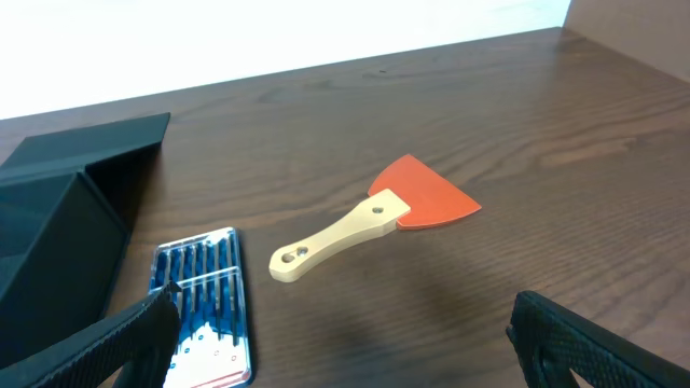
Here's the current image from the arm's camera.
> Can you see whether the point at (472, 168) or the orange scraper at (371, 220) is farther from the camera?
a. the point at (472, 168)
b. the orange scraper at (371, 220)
a
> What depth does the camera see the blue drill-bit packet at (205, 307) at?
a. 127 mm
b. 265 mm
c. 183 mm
b
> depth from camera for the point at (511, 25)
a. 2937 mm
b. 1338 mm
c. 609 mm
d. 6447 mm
c
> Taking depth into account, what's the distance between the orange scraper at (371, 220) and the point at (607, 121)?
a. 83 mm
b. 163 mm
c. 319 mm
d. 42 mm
c
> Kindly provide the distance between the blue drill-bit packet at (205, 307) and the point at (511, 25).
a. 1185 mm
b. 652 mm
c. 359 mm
b
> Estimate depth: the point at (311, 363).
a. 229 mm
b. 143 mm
a
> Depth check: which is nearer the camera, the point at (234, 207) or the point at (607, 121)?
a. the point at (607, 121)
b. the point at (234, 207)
b
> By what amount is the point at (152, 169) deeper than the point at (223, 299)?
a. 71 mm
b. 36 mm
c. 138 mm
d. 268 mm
c
